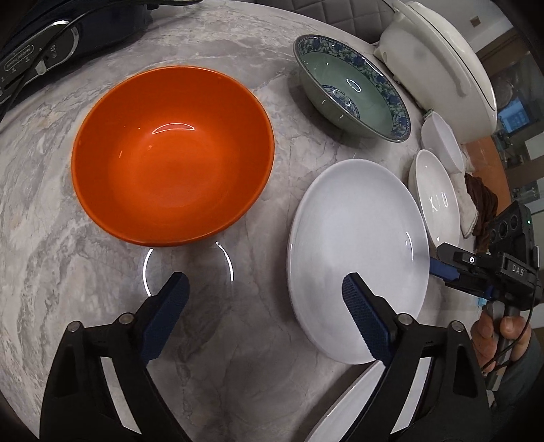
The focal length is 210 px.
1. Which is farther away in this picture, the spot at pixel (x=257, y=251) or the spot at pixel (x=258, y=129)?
the spot at pixel (x=257, y=251)
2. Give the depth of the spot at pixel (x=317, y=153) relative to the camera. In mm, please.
180 mm
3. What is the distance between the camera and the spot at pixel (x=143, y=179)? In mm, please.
119 mm
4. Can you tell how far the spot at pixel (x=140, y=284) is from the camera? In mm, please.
113 mm
